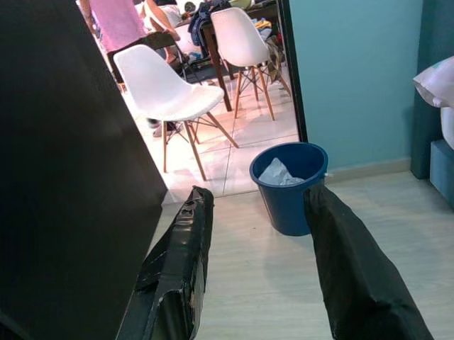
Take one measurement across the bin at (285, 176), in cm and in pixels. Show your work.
True size ≈ 33.3 cm
Edges: (273, 224), (295, 142)
Apparent size = √((295 − 273)² + (224 − 142)²) = 85 px
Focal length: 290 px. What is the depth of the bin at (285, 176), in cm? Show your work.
Distance from the camera = focal length × true size / apparent size = 290 × 33.3 / 85 = 113.6 cm
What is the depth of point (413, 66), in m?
1.027
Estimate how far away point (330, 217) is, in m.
0.083
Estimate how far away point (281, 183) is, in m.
1.128
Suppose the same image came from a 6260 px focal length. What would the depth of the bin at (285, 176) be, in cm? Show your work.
Distance from the camera = focal length × true size / apparent size = 6260 × 33.3 / 85 = 2452.4 cm
